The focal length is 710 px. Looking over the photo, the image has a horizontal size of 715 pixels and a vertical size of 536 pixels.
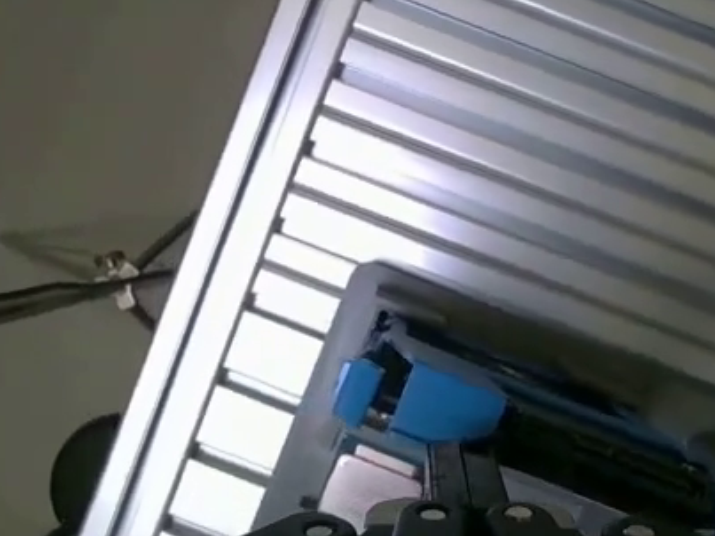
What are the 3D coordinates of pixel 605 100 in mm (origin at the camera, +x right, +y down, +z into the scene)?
(120, -81, 332)

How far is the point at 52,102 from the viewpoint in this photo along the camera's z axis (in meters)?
1.19

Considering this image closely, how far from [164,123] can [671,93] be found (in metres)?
0.97

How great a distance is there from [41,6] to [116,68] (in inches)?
6.89

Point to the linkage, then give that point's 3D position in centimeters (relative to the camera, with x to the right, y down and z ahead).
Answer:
[458, 467], at (2.2, 4.3, 15.1)

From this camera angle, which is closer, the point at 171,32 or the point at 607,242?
the point at 607,242

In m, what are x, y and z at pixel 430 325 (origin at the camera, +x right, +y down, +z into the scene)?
(0.035, 0.027, 0.332)

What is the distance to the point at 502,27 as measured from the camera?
336 mm

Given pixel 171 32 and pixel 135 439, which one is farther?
pixel 171 32

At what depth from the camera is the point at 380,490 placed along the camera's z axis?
327mm

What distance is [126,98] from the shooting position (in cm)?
117.5

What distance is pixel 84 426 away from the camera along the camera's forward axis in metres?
1.17

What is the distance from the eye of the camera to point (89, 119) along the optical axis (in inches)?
46.59

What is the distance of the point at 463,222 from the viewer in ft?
1.11

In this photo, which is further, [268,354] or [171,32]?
[171,32]

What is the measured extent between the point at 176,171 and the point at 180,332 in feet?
2.83

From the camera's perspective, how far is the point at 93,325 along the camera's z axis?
1182 millimetres

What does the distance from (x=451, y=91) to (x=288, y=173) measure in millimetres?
89
